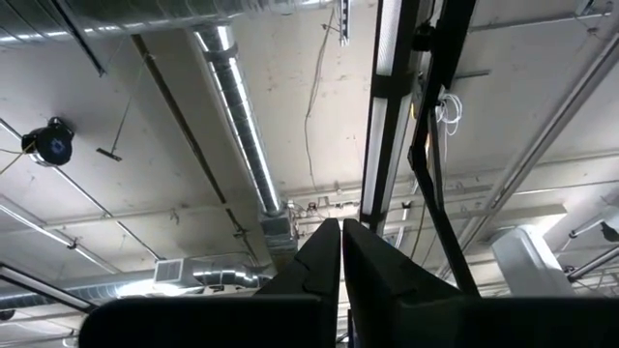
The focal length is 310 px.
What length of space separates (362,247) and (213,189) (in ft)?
8.173

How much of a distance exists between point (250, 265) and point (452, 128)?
94.42 inches

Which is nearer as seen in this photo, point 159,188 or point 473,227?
point 159,188

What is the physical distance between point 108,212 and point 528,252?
400.8 cm

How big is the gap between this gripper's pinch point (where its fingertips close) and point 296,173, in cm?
230.7

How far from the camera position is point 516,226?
3343mm

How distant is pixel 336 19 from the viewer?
1596 mm

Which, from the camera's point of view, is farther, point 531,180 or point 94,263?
point 94,263

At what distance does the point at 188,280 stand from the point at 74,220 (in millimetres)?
1129

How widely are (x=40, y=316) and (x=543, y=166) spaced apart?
5.430 meters

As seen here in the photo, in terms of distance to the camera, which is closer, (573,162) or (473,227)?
(573,162)

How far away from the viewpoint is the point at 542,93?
2080 mm

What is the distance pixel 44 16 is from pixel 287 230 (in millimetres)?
2044

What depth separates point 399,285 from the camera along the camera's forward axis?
0.062m

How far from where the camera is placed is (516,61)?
1897mm

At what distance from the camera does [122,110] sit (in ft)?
6.040

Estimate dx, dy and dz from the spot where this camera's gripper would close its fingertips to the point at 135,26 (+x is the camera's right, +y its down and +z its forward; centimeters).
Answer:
(-72.0, -62.5, 113.8)

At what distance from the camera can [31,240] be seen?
2.614m

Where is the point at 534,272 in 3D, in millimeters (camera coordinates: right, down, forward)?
(2266, 970, 3162)

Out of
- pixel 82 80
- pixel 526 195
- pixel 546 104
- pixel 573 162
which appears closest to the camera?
pixel 82 80

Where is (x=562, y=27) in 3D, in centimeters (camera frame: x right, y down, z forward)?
(142.2, -85.1, 176.2)

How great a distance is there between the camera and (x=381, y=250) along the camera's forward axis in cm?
7.8

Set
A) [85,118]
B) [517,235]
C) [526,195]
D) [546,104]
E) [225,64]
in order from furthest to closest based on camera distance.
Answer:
[517,235] > [526,195] > [546,104] > [85,118] > [225,64]

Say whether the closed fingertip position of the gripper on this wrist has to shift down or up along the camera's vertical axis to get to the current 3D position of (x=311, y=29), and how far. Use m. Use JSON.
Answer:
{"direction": "up", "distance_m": 0.783}

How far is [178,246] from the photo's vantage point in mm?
2947

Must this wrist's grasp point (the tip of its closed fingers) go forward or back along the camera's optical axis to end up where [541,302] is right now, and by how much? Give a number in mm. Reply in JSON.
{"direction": "back", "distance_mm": 74}

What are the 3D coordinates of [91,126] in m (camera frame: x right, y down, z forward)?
(-1.353, -0.312, 1.901)
